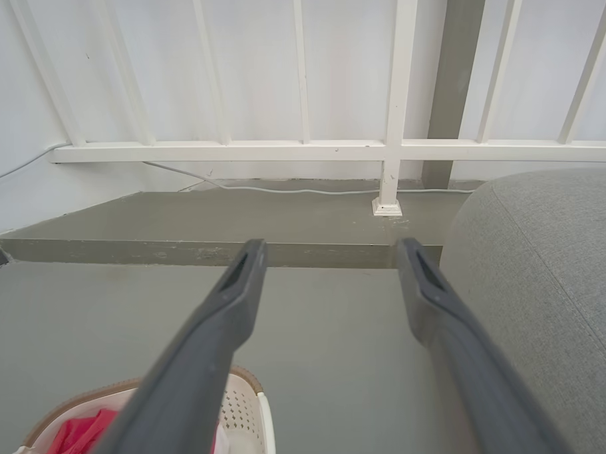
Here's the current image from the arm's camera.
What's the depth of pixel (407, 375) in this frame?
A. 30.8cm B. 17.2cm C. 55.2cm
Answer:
C
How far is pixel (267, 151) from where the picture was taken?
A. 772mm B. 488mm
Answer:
A
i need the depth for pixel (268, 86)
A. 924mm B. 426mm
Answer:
A
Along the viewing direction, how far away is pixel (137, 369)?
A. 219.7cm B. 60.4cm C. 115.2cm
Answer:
B
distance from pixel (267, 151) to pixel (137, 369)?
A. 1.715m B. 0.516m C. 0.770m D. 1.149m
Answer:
B
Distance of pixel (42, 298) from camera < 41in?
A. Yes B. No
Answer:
A
